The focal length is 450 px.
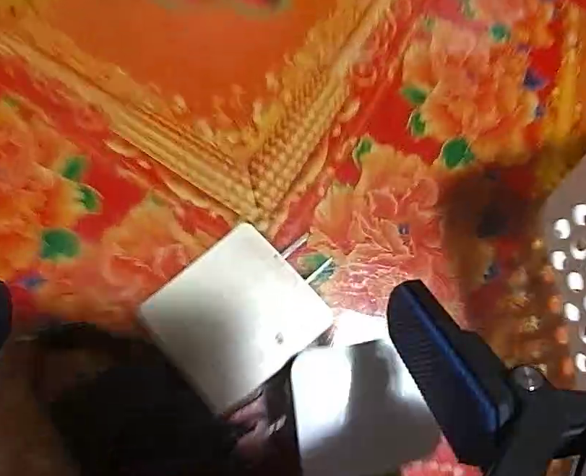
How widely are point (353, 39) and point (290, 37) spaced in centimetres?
3.5

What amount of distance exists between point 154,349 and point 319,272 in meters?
0.074

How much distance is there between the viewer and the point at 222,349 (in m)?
0.139

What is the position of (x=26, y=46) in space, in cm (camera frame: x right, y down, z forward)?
(-14.8, -10.4, 19.9)

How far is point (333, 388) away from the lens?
0.134m

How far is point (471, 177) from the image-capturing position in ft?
0.673

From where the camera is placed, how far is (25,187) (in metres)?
0.175

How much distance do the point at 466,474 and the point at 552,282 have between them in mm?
97

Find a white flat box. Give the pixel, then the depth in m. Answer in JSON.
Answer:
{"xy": [233, 321], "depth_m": 0.142}

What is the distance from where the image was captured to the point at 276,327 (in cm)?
14.3

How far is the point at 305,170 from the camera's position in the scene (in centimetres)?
19.6

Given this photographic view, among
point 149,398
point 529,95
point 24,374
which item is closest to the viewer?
point 149,398

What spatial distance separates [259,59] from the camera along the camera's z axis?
0.212m

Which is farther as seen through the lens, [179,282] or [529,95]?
[529,95]

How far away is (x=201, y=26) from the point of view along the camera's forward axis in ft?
0.705

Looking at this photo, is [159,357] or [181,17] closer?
[159,357]

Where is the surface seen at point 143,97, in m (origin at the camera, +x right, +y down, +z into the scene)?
(-0.072, -0.068, 0.198)

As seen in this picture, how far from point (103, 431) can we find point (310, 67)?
187 millimetres
